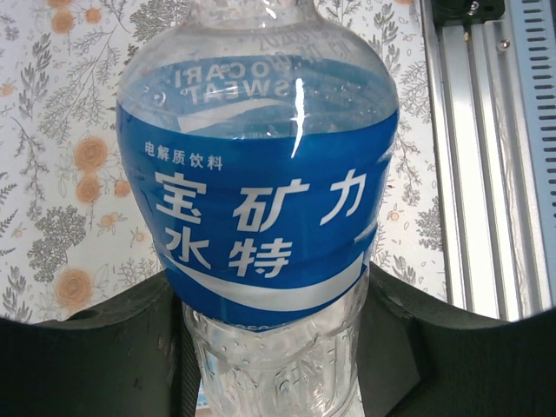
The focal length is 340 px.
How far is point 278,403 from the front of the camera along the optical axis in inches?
3.66

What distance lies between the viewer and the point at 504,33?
1.180 ft

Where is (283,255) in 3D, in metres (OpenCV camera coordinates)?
(0.002, 0.008, 0.062)

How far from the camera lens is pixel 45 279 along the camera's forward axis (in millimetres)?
361

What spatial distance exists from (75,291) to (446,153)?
0.412 metres

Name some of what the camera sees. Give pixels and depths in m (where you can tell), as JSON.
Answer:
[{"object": "clear bottle", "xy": [261, 201]}, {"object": "metal rail", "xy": [487, 164], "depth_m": 0.340}]

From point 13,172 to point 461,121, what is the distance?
0.495 meters

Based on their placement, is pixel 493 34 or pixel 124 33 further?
pixel 124 33

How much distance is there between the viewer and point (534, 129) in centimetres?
34.1

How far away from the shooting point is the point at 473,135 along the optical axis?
346mm

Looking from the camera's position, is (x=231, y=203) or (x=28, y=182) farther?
(x=28, y=182)

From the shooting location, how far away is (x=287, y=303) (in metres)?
0.068

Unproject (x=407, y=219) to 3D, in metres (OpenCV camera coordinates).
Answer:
(0.132, 0.010, 0.338)

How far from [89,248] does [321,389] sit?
1.116ft

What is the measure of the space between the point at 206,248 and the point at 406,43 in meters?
0.391

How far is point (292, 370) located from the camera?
0.290ft

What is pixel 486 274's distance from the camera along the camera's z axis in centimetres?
32.4

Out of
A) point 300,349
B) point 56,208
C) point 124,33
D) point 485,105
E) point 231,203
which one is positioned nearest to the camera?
point 231,203
